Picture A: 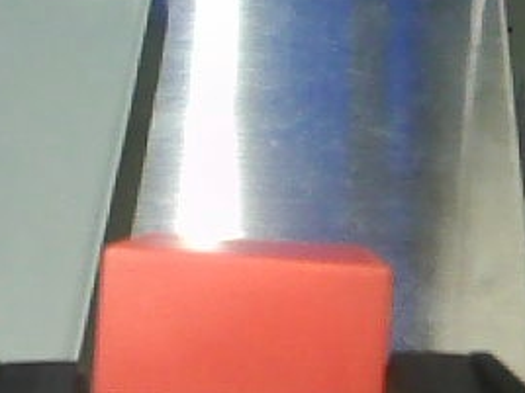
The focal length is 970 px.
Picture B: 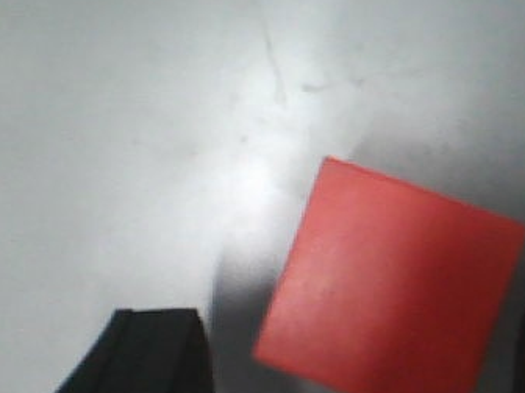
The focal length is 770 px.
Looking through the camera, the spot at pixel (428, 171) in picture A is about 13.5 inches away.
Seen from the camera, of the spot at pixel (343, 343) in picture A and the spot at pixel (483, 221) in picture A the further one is the spot at pixel (483, 221) in picture A.
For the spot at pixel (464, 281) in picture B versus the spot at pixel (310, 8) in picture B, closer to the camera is the spot at pixel (464, 281) in picture B.
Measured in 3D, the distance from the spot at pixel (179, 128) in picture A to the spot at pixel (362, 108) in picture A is 2.7 inches.
